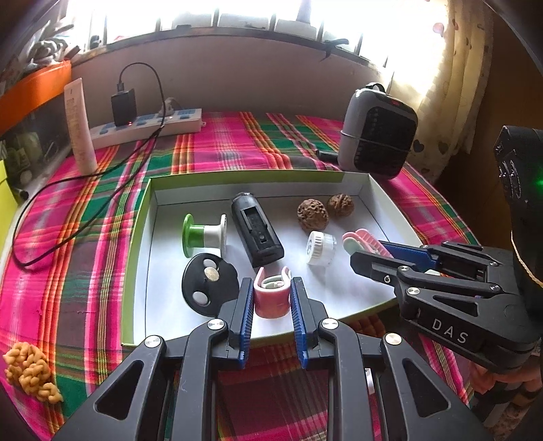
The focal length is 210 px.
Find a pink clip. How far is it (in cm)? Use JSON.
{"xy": [272, 291], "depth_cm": 10.7}
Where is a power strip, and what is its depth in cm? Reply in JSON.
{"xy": [183, 121], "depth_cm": 29.7}
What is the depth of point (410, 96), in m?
0.475
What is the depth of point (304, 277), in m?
0.161
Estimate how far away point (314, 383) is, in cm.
10.8
